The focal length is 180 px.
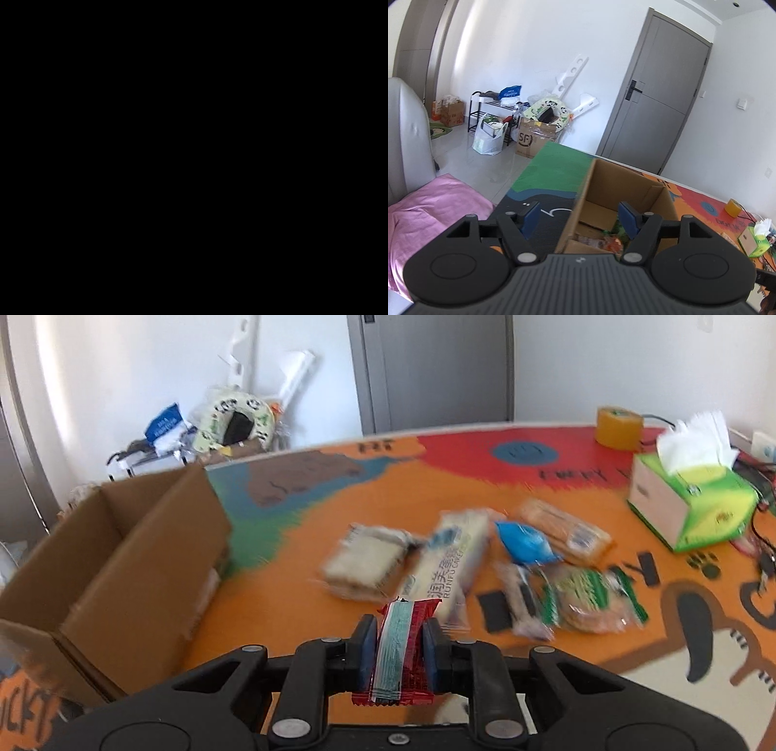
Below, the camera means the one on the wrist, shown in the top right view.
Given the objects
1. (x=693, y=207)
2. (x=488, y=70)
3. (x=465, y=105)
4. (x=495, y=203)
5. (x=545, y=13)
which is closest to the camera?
(x=693, y=207)

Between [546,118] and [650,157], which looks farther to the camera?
[650,157]

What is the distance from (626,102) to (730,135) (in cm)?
111.3

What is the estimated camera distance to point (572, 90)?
179.8cm

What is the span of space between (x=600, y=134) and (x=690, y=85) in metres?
1.219

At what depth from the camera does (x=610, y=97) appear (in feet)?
5.895

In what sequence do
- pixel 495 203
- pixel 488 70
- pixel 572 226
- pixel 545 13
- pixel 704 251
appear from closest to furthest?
pixel 704 251 → pixel 572 226 → pixel 495 203 → pixel 545 13 → pixel 488 70

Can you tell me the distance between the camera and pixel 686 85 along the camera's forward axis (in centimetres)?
164.1

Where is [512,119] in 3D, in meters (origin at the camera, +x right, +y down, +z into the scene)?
(-0.730, -0.471, 1.805)

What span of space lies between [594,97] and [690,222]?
6.005 ft

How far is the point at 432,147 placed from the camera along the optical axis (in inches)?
55.10

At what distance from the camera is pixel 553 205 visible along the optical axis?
33.6 cm

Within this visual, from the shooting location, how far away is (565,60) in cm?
166.9

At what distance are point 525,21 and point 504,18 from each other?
0.295 meters

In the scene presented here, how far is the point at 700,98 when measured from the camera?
5.215ft

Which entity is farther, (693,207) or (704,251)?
(693,207)

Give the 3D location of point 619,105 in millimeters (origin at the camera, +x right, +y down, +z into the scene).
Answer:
(412, -607, 1831)

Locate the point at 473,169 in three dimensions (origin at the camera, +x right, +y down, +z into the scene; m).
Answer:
(-0.952, 0.056, 1.407)

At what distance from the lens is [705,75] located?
1495 millimetres

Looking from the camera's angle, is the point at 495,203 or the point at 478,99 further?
the point at 478,99

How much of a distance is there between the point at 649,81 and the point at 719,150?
1011 mm

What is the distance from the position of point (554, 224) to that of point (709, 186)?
1.398 meters

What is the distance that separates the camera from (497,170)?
1.516 m
